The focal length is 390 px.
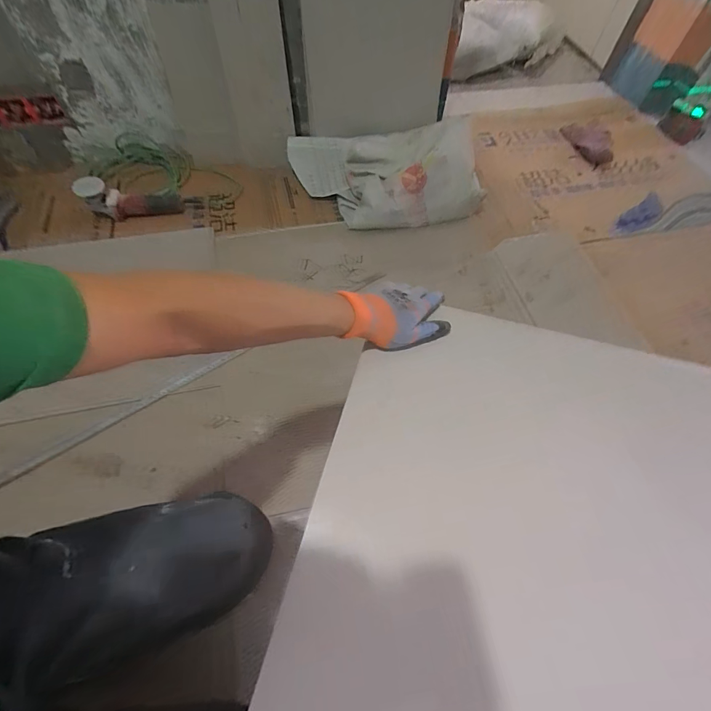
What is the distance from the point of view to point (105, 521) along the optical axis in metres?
0.415

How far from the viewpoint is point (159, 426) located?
0.816 m

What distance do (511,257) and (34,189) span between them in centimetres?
135.8

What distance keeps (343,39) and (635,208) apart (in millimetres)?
971

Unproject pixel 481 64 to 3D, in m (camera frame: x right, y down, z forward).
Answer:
(0.467, -1.070, 1.434)

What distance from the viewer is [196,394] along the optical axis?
85.5cm

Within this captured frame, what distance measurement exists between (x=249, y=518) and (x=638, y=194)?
1433 mm

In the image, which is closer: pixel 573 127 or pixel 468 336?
pixel 468 336

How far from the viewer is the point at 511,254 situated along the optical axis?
107.7 centimetres

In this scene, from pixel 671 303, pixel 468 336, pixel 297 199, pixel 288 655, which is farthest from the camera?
pixel 297 199

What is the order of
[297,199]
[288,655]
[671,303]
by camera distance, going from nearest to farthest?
[288,655] → [671,303] → [297,199]

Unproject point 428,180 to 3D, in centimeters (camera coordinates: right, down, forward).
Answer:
(20.1, -47.7, 106.0)

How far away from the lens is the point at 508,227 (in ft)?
3.640

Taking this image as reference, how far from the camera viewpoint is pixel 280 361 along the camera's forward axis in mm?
907

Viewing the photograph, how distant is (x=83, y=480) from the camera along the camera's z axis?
75.1 centimetres

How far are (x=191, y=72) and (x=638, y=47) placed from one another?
1.501 m

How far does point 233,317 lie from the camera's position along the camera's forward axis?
13.86 inches

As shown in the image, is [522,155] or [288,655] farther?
[522,155]

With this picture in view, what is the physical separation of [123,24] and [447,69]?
94.9 cm

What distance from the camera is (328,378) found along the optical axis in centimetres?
87.2

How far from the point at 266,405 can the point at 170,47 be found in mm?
989

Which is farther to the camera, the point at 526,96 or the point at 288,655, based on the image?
the point at 526,96

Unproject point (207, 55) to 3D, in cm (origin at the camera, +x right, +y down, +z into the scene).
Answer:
(-38.5, -78.0, 102.2)
